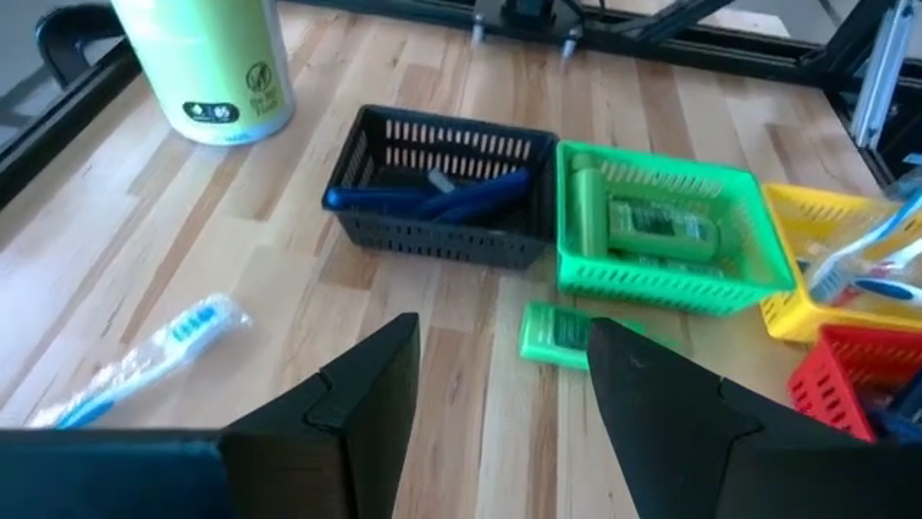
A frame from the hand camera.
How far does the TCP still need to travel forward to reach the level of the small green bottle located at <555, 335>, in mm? About 167 mm along the axis.
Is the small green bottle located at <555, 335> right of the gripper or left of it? For the small green bottle located at <555, 335>, it's right.
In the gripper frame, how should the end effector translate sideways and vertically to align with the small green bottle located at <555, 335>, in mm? In the gripper frame, pointing the fingers straight at the small green bottle located at <555, 335> calls for a shift of 47 mm right and 89 mm down.
